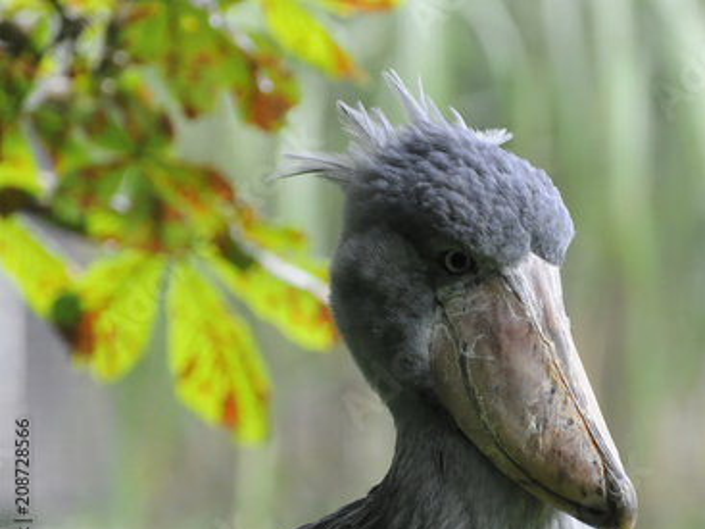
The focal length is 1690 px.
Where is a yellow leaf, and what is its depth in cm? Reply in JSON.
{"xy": [216, 358], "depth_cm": 114.9}
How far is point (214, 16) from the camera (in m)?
1.127
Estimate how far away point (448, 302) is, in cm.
108.4
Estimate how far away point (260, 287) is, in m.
1.153
